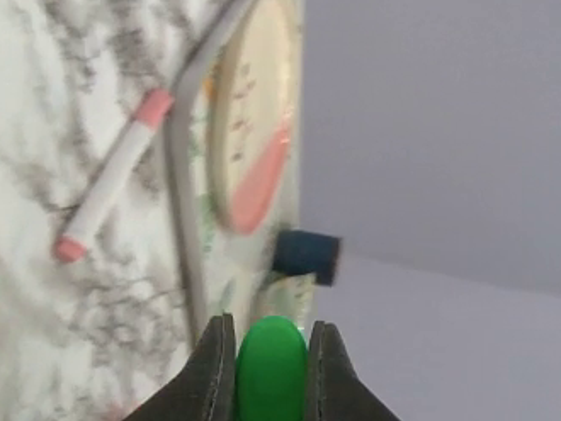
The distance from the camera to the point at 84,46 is 11.9 inches.
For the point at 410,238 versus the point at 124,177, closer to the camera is the point at 124,177.
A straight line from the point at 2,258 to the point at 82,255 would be 2.7 inches long.
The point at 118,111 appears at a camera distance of 13.7 inches.
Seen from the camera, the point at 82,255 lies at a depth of 13.2 inches.
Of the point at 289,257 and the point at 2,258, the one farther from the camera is the point at 289,257.
